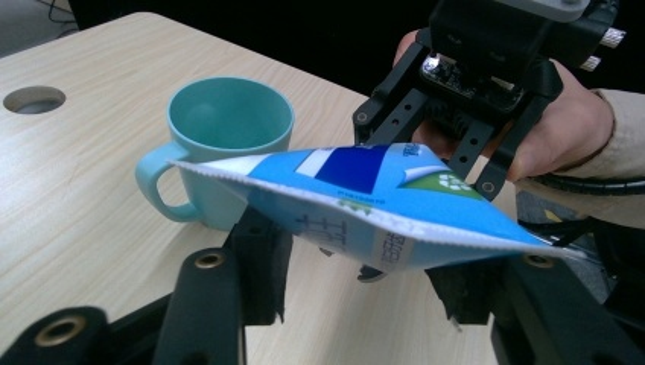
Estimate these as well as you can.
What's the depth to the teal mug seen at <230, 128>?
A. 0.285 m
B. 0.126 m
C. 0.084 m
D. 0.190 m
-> A.
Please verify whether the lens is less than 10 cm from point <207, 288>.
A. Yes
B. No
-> A.
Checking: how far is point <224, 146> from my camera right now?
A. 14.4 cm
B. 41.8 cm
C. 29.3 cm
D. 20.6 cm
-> C.
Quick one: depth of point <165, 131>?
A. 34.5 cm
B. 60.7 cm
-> A.
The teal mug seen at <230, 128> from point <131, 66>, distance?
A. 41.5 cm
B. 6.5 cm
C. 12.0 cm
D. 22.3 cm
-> D.
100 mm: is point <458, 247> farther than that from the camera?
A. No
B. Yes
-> A.
